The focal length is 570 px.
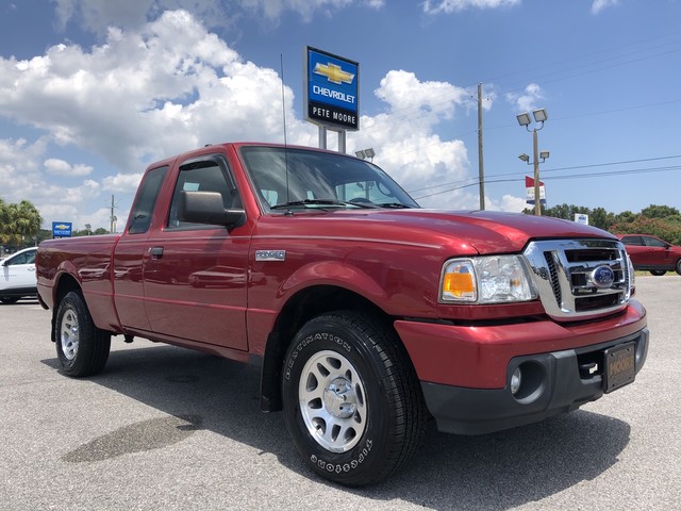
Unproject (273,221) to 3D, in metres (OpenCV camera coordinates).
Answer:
(-0.40, -0.20, 3.44)

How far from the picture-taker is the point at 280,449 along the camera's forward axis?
3.48 m

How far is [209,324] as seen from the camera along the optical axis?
382cm

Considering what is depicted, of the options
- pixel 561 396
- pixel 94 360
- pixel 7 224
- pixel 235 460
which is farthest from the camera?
pixel 7 224

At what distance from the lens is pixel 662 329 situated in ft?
27.0

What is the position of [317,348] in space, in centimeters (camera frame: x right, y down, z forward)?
(-12, 49, 301)

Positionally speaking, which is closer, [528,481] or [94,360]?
[528,481]

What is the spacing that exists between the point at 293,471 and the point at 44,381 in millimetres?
3397

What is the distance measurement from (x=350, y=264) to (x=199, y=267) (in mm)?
1385

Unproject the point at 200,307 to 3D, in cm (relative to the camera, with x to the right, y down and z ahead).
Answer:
(-95, 35, 385)

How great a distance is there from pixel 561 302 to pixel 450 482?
3.60ft

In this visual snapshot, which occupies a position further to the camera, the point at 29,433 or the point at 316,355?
the point at 29,433

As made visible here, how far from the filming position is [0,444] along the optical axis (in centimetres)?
361

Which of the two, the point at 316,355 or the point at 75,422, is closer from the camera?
the point at 316,355

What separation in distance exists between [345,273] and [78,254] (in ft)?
11.9

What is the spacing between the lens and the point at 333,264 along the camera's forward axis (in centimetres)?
296

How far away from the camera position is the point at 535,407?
8.36ft

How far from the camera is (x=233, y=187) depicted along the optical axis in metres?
3.84

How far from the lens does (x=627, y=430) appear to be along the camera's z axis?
3.74m

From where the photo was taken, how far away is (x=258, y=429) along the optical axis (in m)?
3.88

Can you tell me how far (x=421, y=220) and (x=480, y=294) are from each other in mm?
556

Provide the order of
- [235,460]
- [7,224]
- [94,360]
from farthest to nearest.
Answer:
[7,224]
[94,360]
[235,460]

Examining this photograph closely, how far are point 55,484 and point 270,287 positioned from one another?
5.00ft
